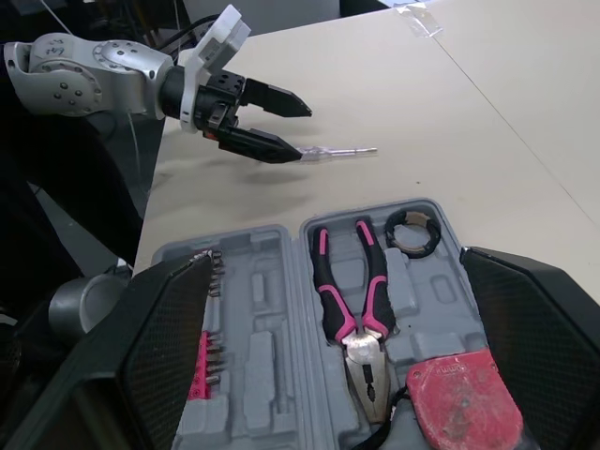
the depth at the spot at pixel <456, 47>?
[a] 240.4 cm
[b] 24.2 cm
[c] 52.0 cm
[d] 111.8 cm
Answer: c
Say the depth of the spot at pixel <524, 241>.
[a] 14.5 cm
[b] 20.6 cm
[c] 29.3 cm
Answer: c
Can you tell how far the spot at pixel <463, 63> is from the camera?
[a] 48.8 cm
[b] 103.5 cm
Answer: a
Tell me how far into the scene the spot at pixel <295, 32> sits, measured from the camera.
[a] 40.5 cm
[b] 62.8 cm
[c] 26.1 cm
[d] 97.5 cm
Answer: b
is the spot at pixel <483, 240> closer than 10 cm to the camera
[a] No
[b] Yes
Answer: a
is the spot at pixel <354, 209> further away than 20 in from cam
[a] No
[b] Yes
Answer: a
